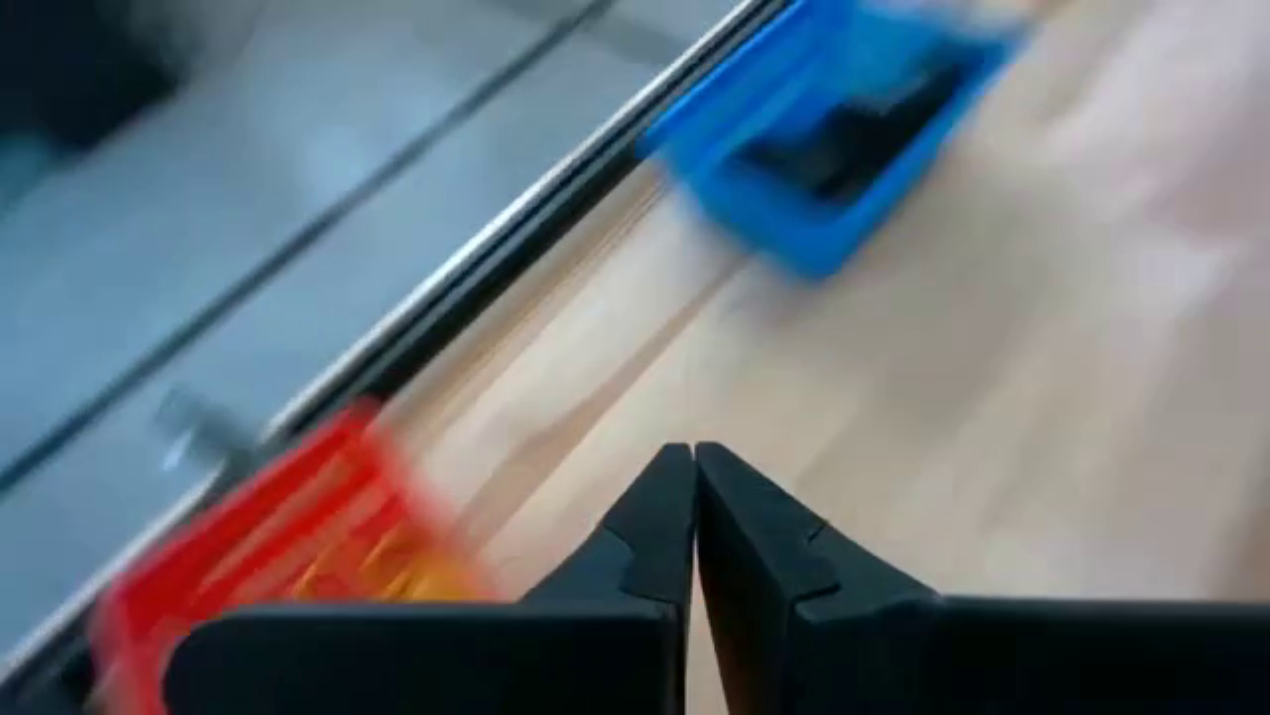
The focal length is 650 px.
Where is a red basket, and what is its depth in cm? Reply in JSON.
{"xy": [258, 547], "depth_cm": 25.8}
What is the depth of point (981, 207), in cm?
32.3
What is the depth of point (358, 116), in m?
1.952
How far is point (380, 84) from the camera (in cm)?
202.4
